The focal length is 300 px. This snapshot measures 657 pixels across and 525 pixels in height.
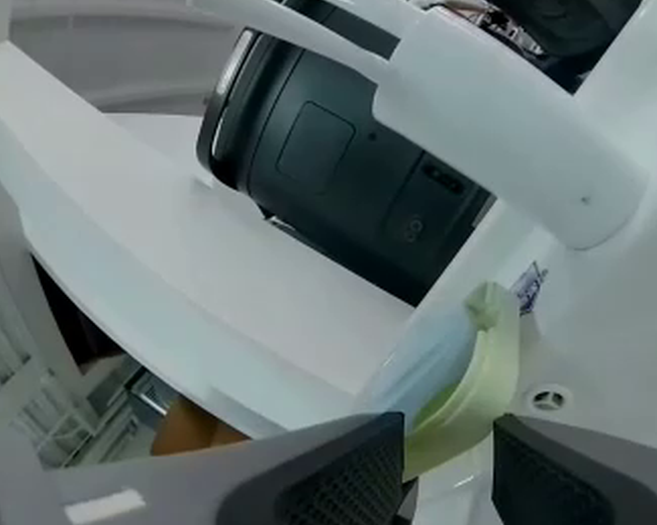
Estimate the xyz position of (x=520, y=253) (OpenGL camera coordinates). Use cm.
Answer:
(11.2, 0.6, -15.6)

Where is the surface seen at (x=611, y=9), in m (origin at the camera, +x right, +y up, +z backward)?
(0.626, 0.670, -0.408)

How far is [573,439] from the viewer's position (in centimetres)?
6.1

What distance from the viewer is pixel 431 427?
10.0cm

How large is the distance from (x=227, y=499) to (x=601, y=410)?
16.3cm

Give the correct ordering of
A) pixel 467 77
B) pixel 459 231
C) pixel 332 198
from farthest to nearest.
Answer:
pixel 332 198
pixel 459 231
pixel 467 77

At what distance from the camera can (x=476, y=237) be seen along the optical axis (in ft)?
0.647

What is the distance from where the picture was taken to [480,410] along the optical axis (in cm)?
9.3

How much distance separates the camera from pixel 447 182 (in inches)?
20.42

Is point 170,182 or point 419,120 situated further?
point 170,182

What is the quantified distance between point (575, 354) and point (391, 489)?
3.89 inches

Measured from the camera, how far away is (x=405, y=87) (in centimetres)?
10.1

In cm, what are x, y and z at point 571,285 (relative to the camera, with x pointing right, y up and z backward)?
(10.2, -1.0, -10.3)

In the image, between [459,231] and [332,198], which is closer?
[459,231]

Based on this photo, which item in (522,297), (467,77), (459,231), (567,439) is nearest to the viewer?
(567,439)

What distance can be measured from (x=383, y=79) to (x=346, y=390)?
15.42 inches

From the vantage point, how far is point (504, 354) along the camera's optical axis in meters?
0.098

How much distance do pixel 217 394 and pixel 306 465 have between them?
4.463 ft

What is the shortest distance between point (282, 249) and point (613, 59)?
55.7 cm

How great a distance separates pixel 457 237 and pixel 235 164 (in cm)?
50.6

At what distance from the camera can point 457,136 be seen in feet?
0.335

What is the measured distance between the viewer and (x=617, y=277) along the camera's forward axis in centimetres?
8.2

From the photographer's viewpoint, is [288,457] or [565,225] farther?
[565,225]
